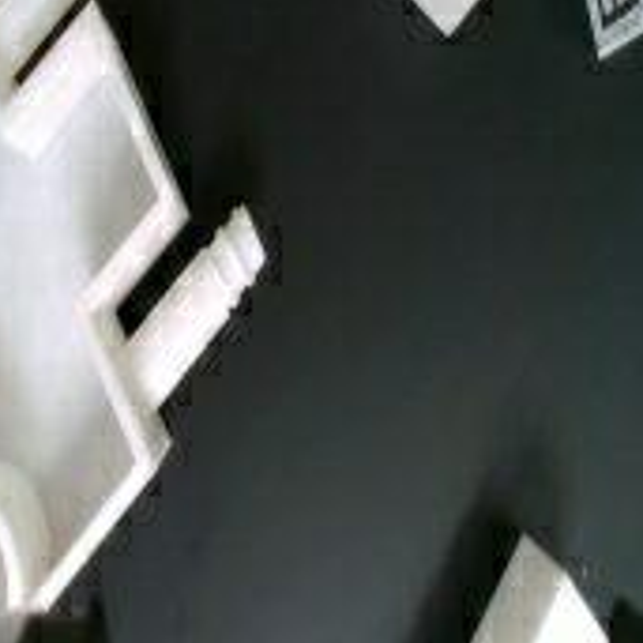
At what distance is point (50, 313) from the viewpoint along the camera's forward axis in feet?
0.62

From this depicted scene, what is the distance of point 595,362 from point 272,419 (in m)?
0.12

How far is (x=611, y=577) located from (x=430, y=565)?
0.07 metres

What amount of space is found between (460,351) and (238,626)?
9.3cm

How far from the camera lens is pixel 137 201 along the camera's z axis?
190 millimetres

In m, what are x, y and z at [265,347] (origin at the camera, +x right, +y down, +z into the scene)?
(-0.019, 0.005, 0.201)

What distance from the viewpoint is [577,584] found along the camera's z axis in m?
0.21

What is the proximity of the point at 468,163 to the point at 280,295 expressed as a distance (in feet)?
0.23

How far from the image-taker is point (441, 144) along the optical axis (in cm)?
20.6

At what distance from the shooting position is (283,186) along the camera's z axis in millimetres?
200

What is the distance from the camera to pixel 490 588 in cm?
21.1

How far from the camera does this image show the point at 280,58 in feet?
0.65

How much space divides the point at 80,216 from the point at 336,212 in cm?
8.3

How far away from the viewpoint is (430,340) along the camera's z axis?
0.21 m

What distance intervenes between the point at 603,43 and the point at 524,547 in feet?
0.33

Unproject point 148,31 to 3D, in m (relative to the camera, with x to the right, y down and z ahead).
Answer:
(-0.056, -0.053, 0.194)

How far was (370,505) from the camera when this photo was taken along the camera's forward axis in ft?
0.68

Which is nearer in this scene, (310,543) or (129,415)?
(129,415)

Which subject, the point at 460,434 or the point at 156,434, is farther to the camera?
the point at 460,434

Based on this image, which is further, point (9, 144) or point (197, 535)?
point (197, 535)

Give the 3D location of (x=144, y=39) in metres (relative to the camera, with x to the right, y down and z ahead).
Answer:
(-0.057, -0.052, 0.194)
